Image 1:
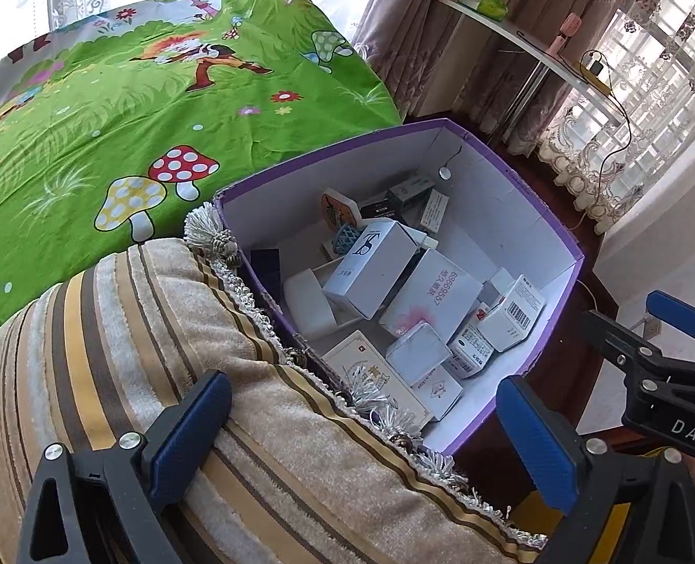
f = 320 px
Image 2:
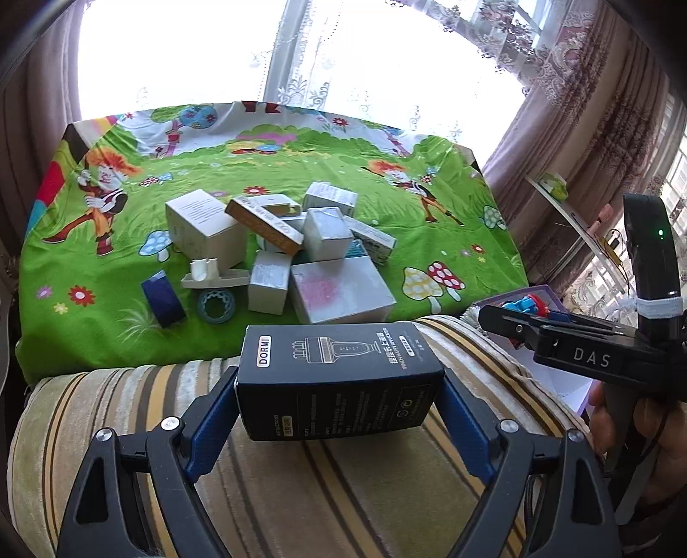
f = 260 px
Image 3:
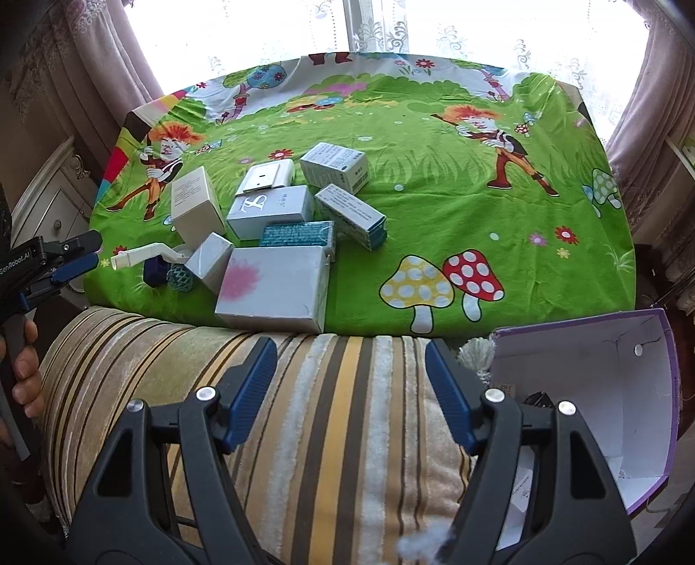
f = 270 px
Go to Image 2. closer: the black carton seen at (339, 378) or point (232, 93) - the black carton seen at (339, 378)
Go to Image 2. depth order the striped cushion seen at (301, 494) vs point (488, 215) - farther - point (488, 215)
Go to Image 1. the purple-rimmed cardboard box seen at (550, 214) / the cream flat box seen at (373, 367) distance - 268 mm
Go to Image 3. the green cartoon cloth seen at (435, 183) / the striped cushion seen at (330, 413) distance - 272 mm
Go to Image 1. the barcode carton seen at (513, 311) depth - 272 mm
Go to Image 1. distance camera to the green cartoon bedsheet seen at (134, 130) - 243 mm
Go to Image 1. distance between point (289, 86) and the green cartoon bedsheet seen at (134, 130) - 185 mm
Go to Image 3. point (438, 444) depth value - 120 mm
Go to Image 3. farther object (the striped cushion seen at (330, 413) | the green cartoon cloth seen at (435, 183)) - the green cartoon cloth
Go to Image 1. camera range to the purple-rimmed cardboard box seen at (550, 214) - 314 mm
